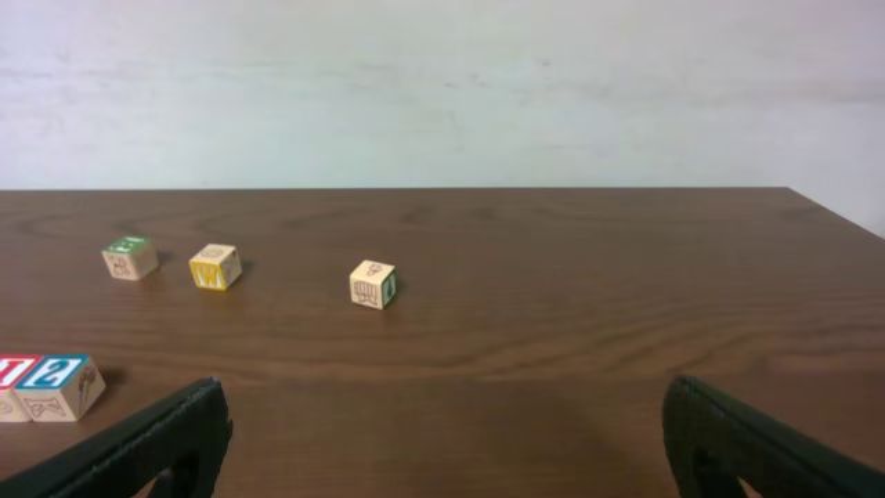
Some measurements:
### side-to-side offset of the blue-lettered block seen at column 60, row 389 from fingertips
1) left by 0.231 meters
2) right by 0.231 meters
1

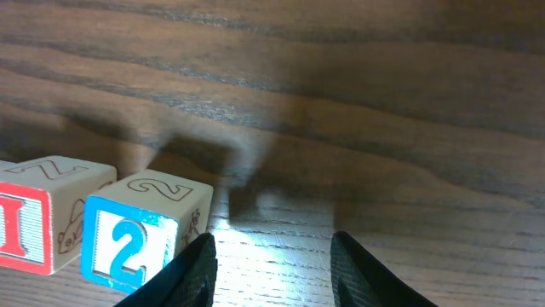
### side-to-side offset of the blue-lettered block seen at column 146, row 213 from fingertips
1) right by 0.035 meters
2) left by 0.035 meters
2

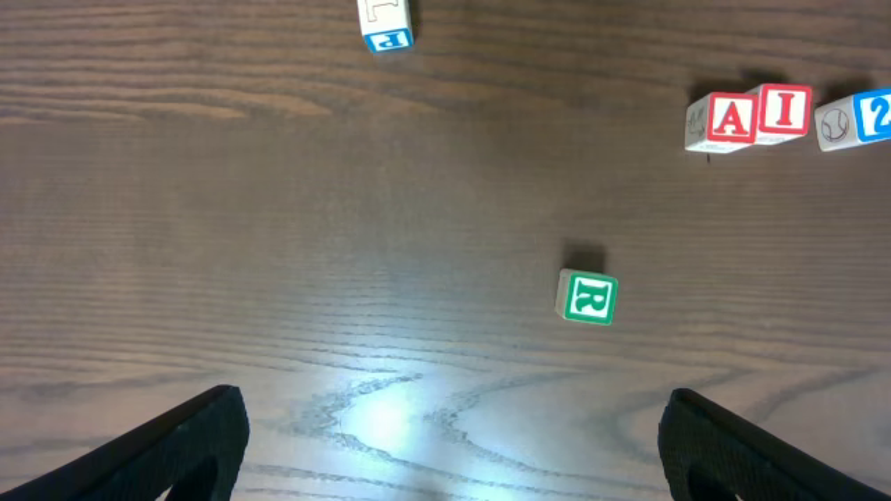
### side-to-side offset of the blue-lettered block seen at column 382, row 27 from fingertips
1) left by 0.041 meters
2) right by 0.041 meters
1

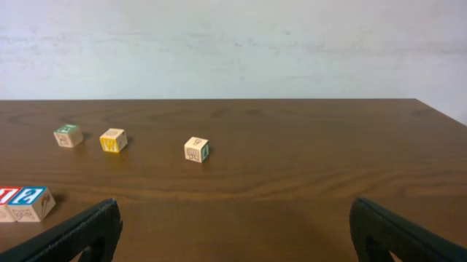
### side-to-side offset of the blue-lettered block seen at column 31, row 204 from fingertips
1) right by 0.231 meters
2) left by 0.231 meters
2

